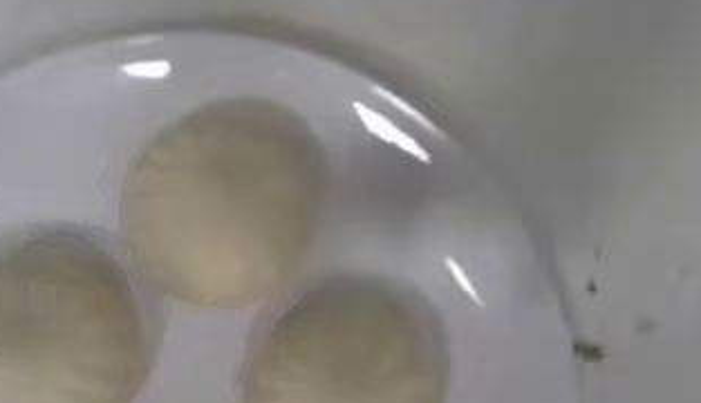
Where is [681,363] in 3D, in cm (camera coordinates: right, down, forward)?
(14.6, 7.2, 32.4)

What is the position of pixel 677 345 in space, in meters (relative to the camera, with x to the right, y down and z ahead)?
(0.144, 0.064, 0.325)

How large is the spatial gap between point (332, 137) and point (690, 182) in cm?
16.7

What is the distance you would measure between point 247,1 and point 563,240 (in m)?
0.174

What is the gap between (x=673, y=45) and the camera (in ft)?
1.161

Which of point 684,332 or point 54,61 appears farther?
point 684,332

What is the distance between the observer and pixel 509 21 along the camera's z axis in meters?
0.345

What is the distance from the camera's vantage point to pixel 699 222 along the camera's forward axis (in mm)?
338

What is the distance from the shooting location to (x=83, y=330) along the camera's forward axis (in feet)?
0.932

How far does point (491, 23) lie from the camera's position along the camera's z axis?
0.343m

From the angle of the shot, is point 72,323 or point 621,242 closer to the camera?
point 72,323

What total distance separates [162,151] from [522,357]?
0.554 ft

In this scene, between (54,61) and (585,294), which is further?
(585,294)

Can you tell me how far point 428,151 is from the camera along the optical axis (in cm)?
29.8

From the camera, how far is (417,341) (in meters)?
0.300

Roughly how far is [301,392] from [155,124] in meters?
0.123

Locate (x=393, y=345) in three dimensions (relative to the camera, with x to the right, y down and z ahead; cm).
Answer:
(1.7, 5.9, 29.7)

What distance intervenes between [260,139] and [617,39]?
0.566ft

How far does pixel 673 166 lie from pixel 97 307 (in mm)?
260

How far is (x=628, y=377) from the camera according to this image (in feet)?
1.046

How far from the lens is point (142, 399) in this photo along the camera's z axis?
286mm
